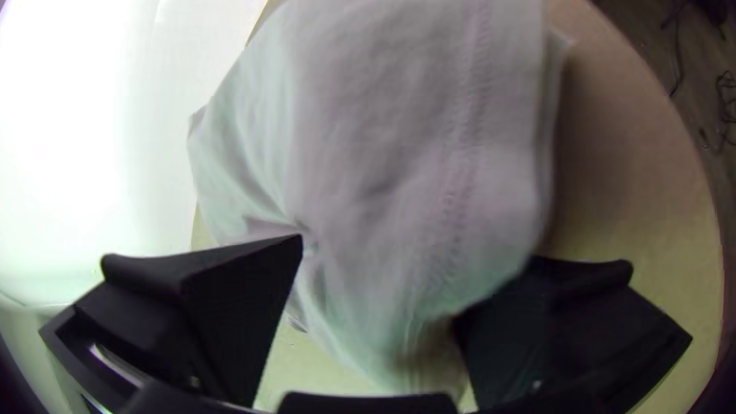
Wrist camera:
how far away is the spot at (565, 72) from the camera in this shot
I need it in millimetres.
61 millimetres
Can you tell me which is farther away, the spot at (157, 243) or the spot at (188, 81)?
The spot at (157, 243)
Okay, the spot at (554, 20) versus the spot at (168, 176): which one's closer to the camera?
The spot at (554, 20)
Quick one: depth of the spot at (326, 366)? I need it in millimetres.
204 millimetres
